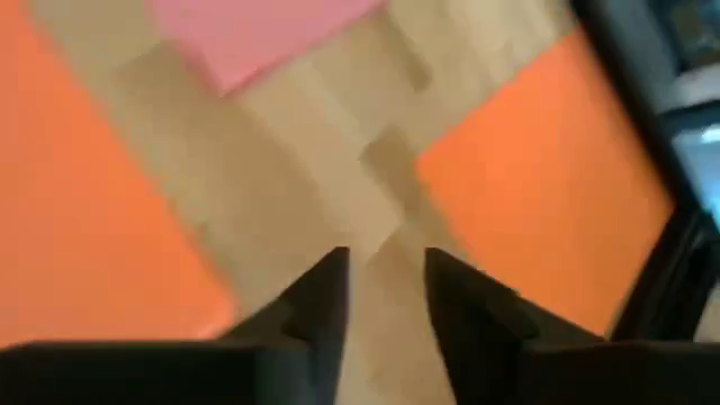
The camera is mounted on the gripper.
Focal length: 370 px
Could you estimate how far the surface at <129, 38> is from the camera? 17.5 centimeters
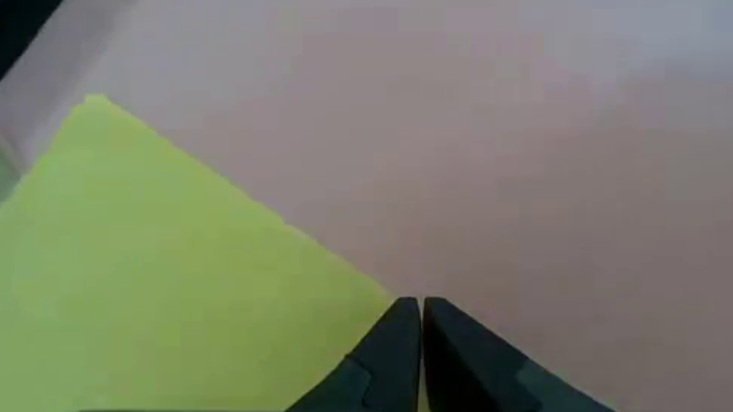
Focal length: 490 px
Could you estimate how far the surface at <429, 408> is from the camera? 9.6 centimeters
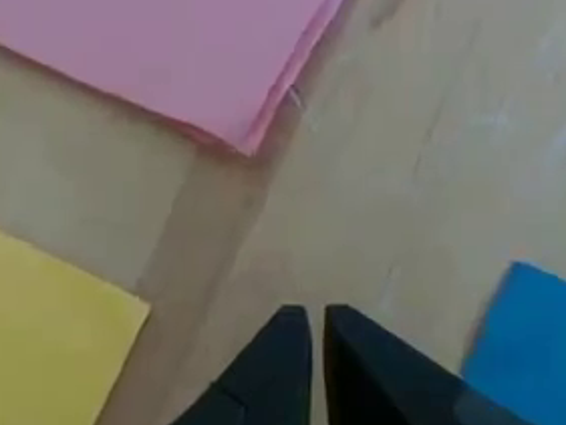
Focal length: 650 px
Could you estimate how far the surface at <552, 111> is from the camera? 12.9 centimeters
